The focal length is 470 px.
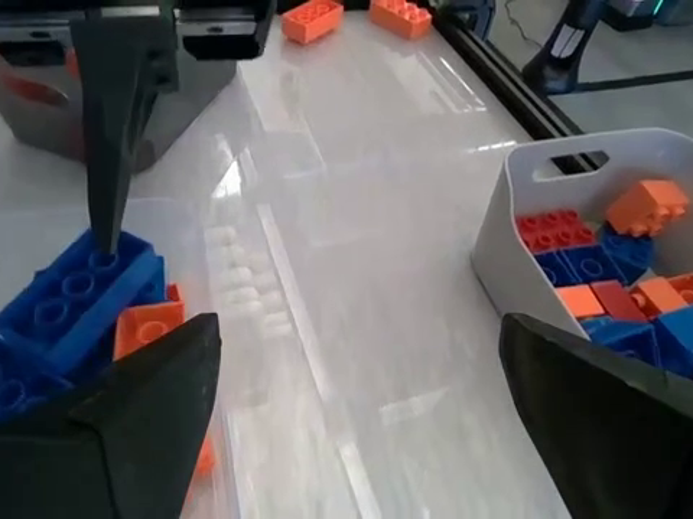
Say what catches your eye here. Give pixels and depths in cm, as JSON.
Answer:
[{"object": "blue bricks", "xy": [68, 309], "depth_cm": 19.0}]

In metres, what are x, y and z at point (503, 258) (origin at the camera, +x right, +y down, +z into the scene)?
(0.091, 0.000, 0.283)

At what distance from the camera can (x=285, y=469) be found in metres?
0.230

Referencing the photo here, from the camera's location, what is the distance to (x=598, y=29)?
8.645 ft

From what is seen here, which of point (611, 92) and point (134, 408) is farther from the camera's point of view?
point (611, 92)

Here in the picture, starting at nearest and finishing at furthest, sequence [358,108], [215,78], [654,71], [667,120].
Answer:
[215,78], [358,108], [667,120], [654,71]

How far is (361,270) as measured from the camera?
12.41 inches

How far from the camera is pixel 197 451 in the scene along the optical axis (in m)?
0.091

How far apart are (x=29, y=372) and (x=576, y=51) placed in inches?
94.27

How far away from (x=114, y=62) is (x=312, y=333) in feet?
0.595

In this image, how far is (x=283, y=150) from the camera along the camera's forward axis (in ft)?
1.262

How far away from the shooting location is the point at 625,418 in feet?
0.235

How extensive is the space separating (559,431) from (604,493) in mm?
12

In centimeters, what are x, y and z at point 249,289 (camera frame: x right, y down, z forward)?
(-6.2, 1.9, 29.5)

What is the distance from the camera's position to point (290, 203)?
347 mm

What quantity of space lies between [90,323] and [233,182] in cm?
18.8

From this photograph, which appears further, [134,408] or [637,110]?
[637,110]

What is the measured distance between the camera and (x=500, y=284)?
293 millimetres
